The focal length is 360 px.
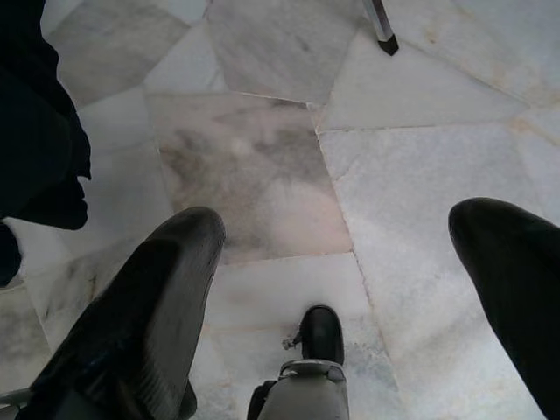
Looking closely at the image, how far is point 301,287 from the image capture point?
25.25 inches

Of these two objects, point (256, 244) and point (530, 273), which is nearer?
point (530, 273)

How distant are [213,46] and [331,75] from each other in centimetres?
24.9

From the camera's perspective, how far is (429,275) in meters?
0.62

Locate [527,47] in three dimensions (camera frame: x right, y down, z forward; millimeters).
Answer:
(446, -294, 640)

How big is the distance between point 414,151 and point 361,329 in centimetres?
33.2

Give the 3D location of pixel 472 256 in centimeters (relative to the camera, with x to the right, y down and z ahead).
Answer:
(5.0, 1.3, 9.3)

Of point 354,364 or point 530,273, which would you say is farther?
point 354,364

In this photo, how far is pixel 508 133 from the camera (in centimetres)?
63.0

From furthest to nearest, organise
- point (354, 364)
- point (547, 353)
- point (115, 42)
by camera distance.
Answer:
point (115, 42) → point (354, 364) → point (547, 353)

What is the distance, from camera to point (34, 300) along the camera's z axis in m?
0.71

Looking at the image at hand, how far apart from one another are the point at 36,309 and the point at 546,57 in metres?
1.09

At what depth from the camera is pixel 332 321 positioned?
608 millimetres

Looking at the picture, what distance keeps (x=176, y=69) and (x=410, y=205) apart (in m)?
0.54

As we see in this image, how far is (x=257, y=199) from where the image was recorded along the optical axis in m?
0.67

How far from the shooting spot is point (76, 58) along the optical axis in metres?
0.81

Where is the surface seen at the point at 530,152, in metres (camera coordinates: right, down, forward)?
(0.441, -0.100, 0.623)

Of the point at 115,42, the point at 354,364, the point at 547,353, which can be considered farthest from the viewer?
the point at 115,42

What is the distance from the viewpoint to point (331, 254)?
0.64 meters

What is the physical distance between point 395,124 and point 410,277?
0.28m

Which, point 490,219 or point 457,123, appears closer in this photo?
point 490,219

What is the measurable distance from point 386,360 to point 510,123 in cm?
47.6

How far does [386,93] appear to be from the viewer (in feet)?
2.16
